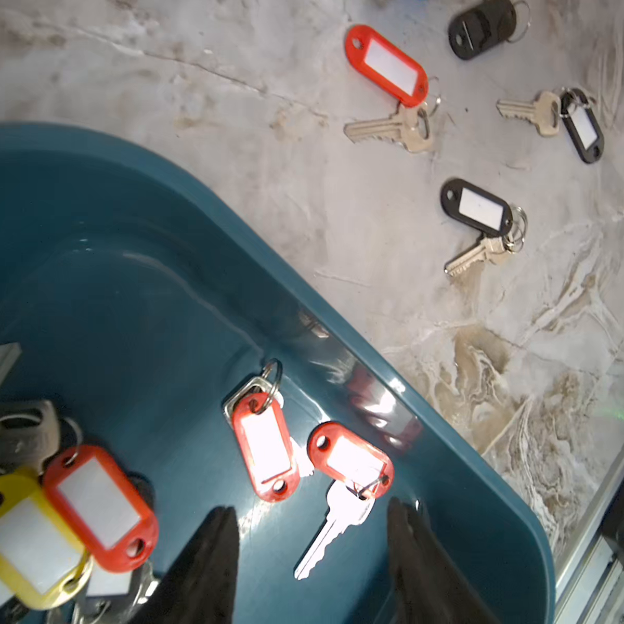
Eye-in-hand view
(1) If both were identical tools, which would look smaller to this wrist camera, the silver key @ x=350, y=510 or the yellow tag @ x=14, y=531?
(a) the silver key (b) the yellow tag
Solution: a
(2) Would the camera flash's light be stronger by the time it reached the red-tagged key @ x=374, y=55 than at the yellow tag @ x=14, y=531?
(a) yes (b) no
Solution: b
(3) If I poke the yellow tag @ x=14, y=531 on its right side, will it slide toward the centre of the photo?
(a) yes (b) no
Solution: b
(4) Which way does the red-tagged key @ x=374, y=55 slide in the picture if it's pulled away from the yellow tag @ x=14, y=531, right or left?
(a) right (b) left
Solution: a
